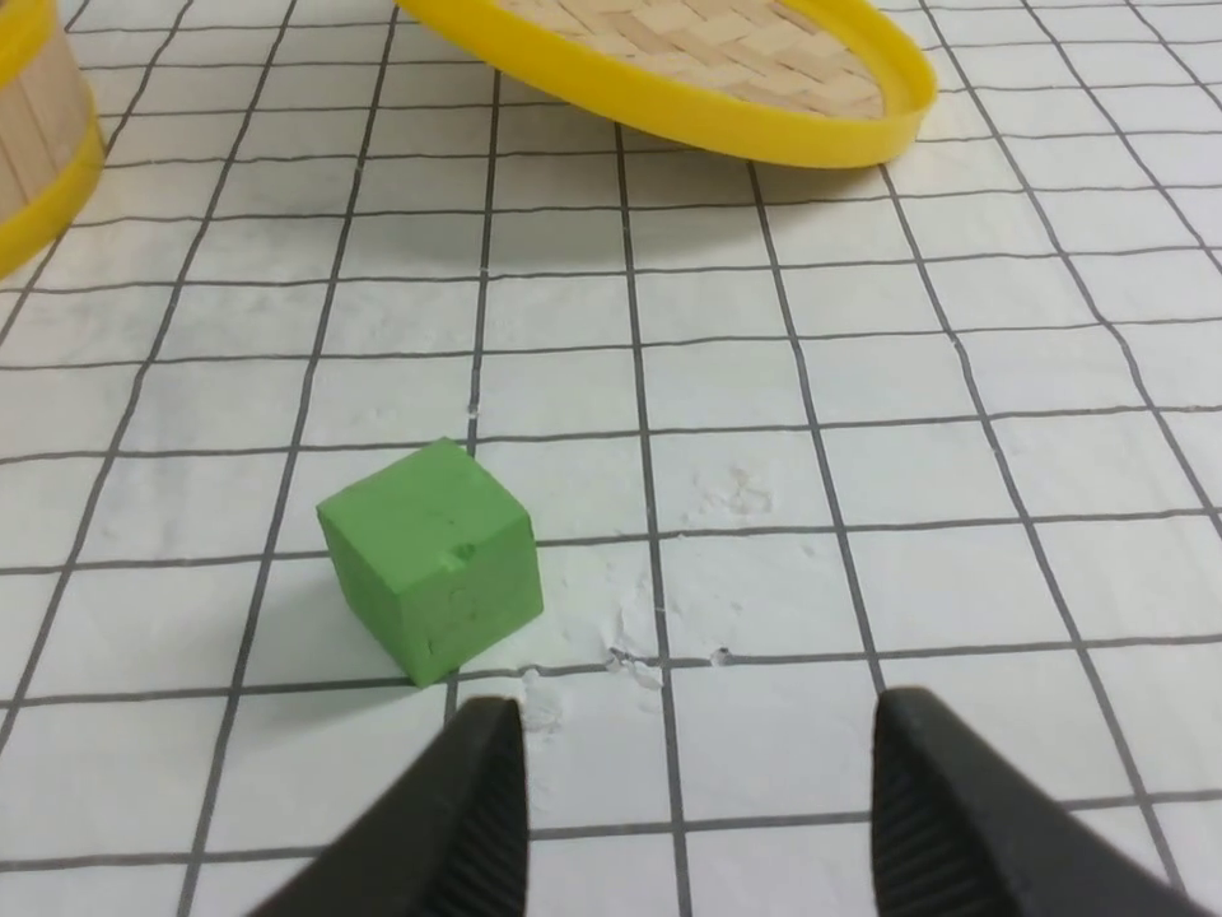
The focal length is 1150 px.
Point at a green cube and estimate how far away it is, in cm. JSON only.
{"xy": [425, 526], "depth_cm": 24.4}
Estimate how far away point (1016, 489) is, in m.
0.298
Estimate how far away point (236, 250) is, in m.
0.385
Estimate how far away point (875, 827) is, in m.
0.116
